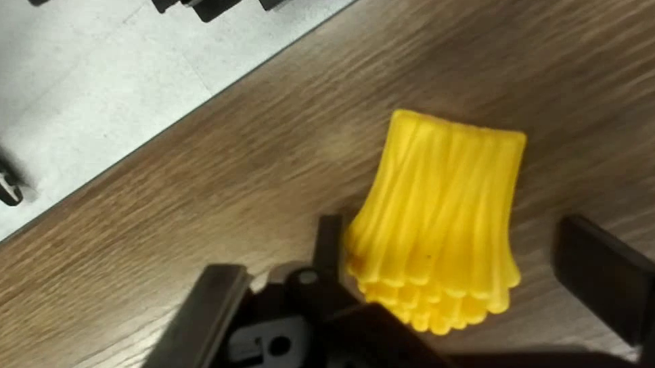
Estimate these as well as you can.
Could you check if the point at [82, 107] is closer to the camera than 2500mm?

yes

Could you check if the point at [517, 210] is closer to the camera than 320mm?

yes

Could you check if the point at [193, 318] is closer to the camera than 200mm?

yes

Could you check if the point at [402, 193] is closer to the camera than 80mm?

no

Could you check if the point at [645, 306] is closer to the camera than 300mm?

yes

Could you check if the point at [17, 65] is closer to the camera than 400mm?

no

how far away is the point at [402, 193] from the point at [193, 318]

approx. 78mm

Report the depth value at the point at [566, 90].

approx. 149mm

